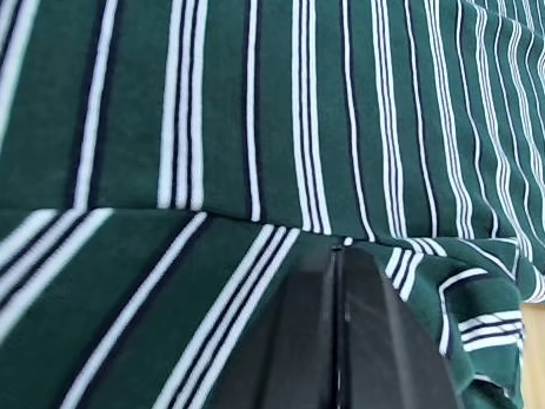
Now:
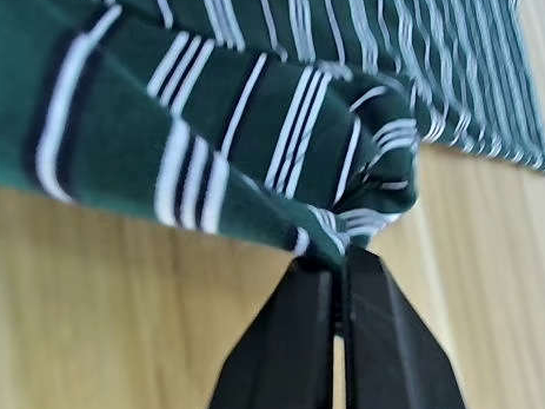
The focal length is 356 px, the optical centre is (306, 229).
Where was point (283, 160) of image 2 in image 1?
hidden
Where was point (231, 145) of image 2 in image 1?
hidden
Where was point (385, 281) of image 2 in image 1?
on the gripper
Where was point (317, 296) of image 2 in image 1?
on the gripper
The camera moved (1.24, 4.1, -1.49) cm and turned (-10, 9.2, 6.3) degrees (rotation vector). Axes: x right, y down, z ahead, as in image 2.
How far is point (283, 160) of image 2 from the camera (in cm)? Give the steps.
Match in image 1: hidden, so can't triangulate
Depth by eye ≈ 12.4 cm
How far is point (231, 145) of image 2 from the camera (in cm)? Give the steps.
Match in image 1: hidden, so can't triangulate
Depth by eye ≈ 11.6 cm
